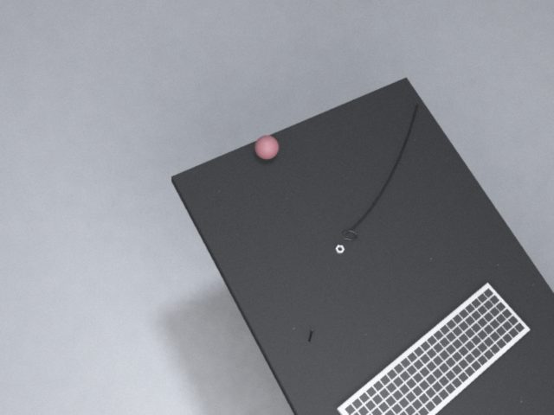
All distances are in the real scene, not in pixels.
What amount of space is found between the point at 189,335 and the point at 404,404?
100.0 centimetres

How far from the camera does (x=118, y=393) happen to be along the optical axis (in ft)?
7.343

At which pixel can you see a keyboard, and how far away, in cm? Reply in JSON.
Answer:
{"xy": [441, 360], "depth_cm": 152.6}

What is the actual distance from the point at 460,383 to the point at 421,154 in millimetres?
534

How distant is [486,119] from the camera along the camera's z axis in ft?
9.087

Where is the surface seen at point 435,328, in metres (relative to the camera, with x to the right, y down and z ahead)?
(0.332, 0.253, 1.555)

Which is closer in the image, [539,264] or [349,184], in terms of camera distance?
[349,184]

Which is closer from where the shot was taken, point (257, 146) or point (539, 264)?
point (257, 146)

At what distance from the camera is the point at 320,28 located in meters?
2.861

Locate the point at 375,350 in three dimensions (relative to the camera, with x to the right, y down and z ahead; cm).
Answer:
(20.3, 29.6, 153.7)

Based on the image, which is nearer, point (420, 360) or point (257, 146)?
point (420, 360)

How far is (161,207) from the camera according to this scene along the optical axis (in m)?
2.495

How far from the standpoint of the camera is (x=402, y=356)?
4.998 feet

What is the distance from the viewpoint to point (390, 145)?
5.701 ft

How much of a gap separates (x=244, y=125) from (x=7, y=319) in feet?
3.359

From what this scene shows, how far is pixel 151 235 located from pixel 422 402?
4.041 ft

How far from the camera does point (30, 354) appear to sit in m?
2.257

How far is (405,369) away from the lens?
1513 mm
